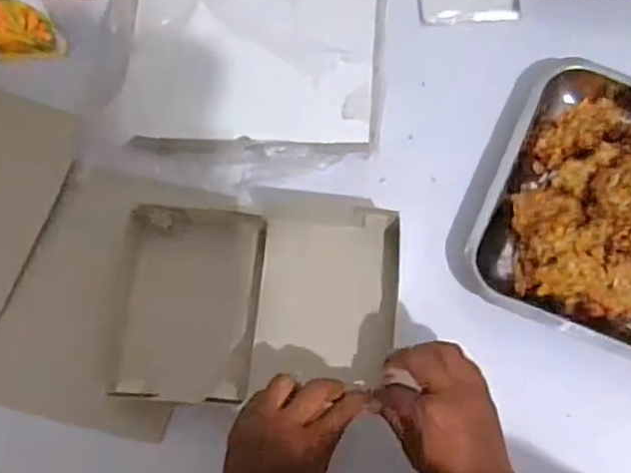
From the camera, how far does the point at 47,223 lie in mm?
652

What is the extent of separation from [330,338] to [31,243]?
0.303m

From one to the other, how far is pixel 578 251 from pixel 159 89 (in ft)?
1.371

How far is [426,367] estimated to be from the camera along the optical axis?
0.447 m

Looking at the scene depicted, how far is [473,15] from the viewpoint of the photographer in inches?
25.08

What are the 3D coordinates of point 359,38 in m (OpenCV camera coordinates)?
(0.048, -0.193, 0.625)

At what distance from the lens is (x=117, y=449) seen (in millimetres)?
602

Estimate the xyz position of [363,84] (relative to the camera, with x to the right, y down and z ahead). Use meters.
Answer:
(0.051, -0.146, 0.615)

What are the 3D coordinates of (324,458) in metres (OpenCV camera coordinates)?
(0.009, 0.163, 0.458)

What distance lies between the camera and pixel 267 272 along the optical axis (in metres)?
0.576

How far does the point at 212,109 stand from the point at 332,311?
22.7 cm

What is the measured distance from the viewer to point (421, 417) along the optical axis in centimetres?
42.7

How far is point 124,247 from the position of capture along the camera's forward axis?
2.044 feet

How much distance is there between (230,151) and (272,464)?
305 millimetres

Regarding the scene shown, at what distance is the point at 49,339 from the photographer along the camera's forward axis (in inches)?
25.02

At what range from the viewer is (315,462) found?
1.480ft
